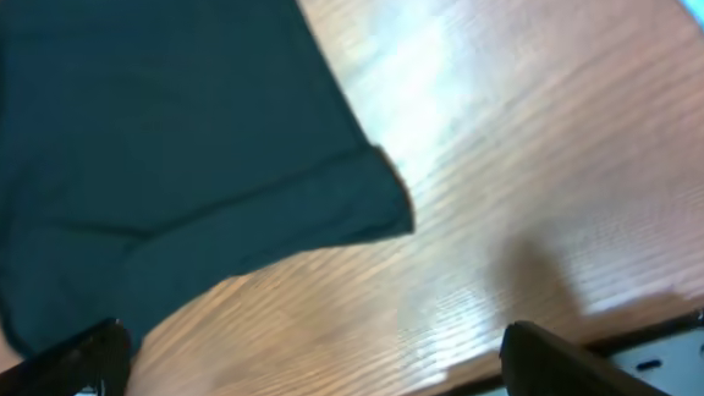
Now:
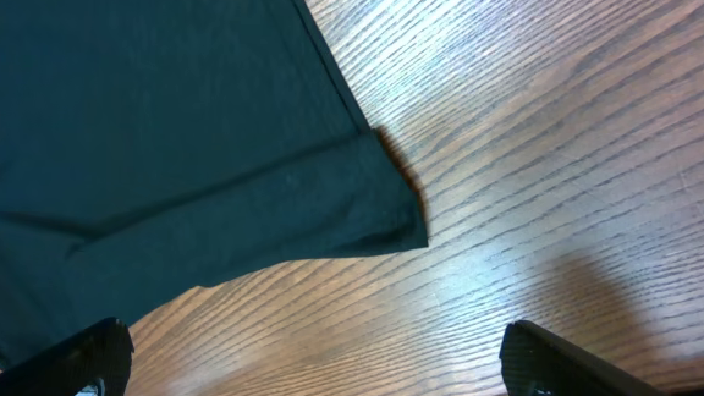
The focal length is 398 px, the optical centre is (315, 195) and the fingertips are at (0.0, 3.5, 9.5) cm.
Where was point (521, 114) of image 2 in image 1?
[474, 137]
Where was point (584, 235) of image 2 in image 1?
[521, 221]
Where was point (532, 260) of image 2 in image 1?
[487, 243]
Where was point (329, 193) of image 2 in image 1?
[340, 194]
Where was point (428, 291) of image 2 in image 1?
[415, 272]
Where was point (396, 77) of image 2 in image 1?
[391, 112]
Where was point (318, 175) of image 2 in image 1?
[331, 181]
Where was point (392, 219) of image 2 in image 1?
[387, 212]
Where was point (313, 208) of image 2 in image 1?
[328, 206]
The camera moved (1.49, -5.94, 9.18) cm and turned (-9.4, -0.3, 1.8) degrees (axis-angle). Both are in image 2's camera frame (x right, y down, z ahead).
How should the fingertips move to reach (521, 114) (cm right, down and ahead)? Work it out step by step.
In image 1: (474, 137)
Lens distortion: small
With the camera's turn undone = (474, 137) rotated by (9.4, 0.3, -1.8) degrees = (480, 63)
Disparity in y = 63 − 114 = -51 px
Pixels from centre = 63 − 195 = -132 px
Depth = (focal length × move down − pixels from centre × move ahead) / disparity = (398 × (-5.94) − (-132) × 9.18) / (-51) = (-2364.12 − (-1211.76)) / (-51) = -1152.36 / (-51) = 22.6 cm
Right of the camera = (x − centre x) × depth / focal length = (521 − 315) × 22.6 / 398 = 11.7 cm
Down from the camera = (y − centre y) × depth / focal length = (114 − 195) × 22.6 / 398 = -4.6 cm
Offset = (right, down, depth) − fingertips = (11.7, -4.6, 22.6) − (0.0, 3.5, 9.5) = (11.7, -8.1, 13.1) cm
Is that point where the fingertips would close? no
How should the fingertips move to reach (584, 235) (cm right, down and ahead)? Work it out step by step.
In image 1: (521, 221)
Lens distortion: small
With the camera's turn undone = (521, 221) rotated by (9.4, 0.3, -1.8) degrees = (524, 149)
Disparity in y = 149 − 235 = -86 px
Pixels from centre = 149 − 195 = -46 px
Depth = (focal length × move down − pixels from centre × move ahead) / disparity = (398 × (-5.94) − (-46) × 9.18) / (-86) = (-2364.12 − (-422.28)) / (-86) = -1941.84 / (-86) = 22.6 cm
Right of the camera ≈ 15.5 cm
Down from the camera ≈ 2.3 cm
Offset = (right, down, depth) − fingertips = (15.5, 2.3, 22.6) − (0.0, 3.5, 9.5) = (15.5, -1.2, 13.1) cm
Is that point where the fingertips would close? no
